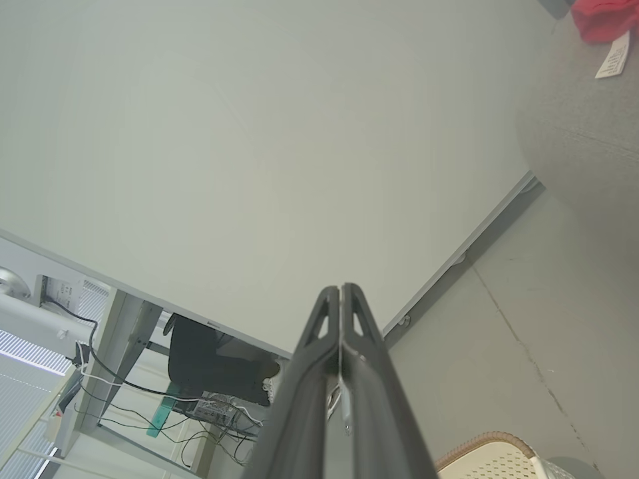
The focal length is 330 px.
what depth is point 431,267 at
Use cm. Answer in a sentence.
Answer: Point 431,267 lies at roughly 80.9 cm from the camera.
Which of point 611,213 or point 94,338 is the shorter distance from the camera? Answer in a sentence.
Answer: Between point 611,213 and point 94,338, the lens is nearest to point 611,213.
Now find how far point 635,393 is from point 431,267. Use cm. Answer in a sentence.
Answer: The Euclidean distance from point 431,267 to point 635,393 measures 46.5 cm.
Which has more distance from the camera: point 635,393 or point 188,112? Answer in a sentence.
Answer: Of point 188,112 and point 635,393, the one sitting further away is point 188,112.
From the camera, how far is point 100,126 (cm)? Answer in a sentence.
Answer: In camera coordinates, point 100,126 has a depth of 64.9 cm.
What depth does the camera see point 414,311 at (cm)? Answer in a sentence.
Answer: The picture puts point 414,311 at a depth of 94.8 cm.
